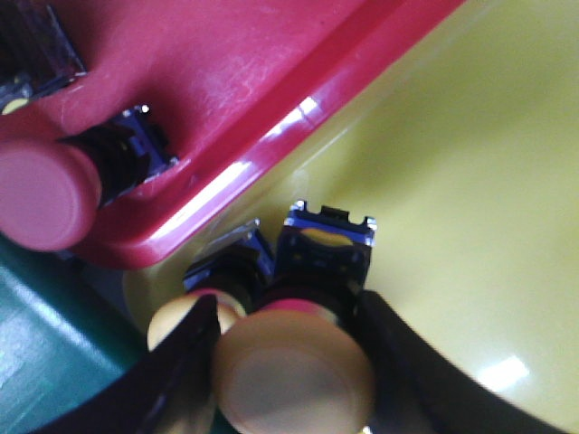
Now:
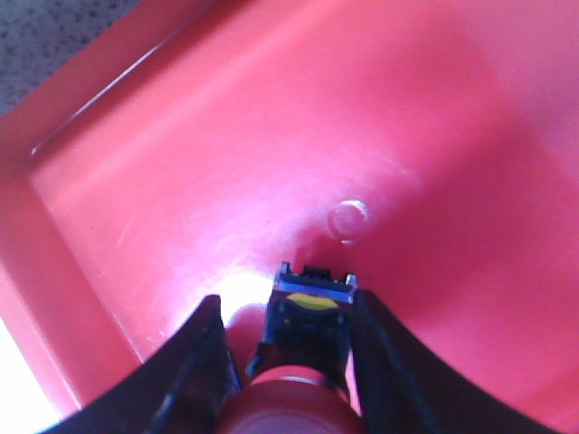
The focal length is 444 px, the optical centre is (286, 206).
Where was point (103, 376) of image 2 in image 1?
out of view
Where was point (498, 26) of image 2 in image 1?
out of view
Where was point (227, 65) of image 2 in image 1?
out of view
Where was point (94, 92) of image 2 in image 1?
out of view
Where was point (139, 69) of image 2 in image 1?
out of view
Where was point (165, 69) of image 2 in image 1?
out of view
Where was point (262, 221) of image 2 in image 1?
out of view
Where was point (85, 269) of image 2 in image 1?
out of view
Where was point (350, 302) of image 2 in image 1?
on the gripper
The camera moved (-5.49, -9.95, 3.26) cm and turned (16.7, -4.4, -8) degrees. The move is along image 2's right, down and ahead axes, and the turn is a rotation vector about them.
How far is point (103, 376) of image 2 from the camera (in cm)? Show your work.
Match in image 1: out of view, so can't triangulate
Estimated depth ~ 18.6 cm
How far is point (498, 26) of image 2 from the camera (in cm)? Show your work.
Match in image 1: out of view, so can't triangulate
Estimated depth ~ 16.6 cm
